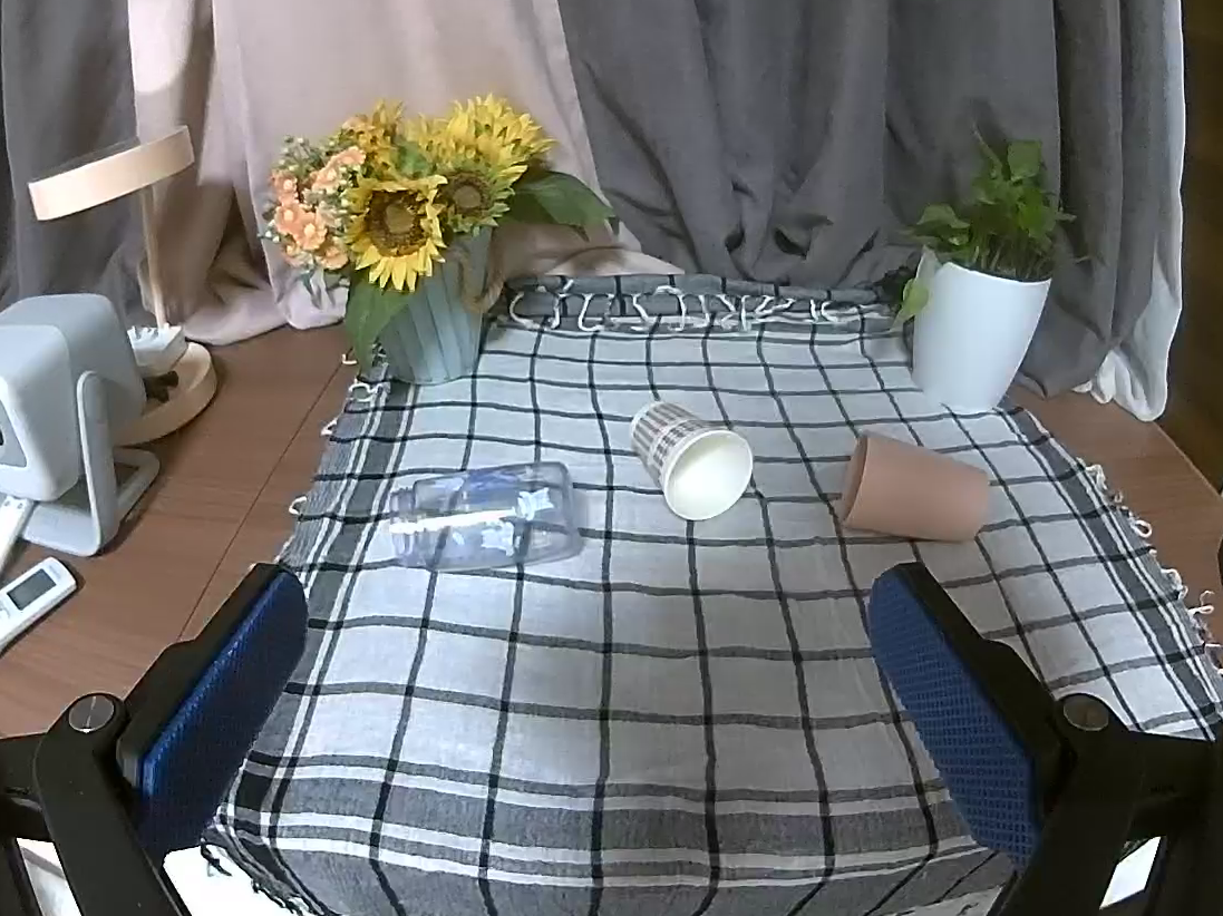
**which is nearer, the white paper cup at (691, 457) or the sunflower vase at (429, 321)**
white paper cup

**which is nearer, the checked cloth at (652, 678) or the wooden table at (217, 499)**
checked cloth

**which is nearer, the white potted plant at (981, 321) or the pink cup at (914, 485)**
pink cup

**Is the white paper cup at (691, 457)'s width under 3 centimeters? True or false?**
False

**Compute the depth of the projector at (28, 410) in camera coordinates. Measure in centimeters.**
37.4

